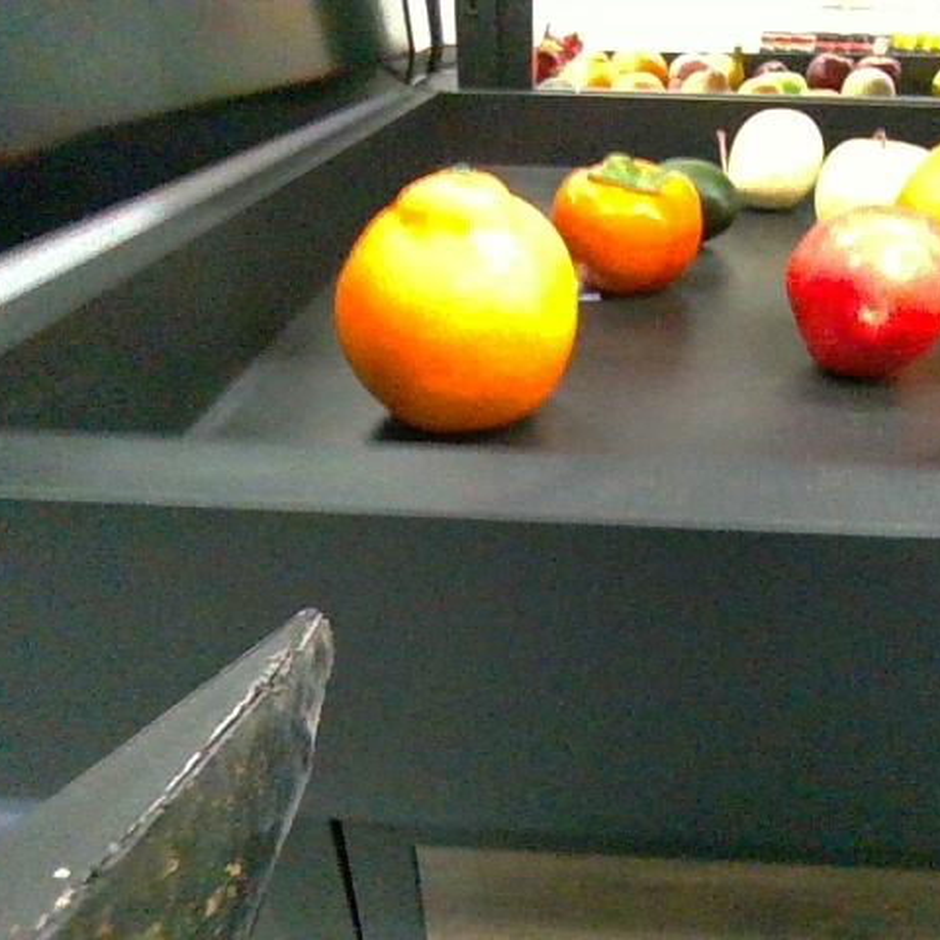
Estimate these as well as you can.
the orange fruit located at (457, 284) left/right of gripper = Left.
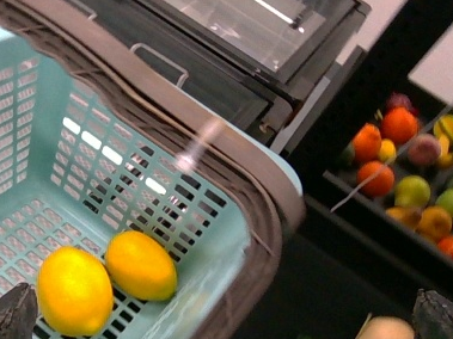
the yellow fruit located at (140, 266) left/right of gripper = Left.
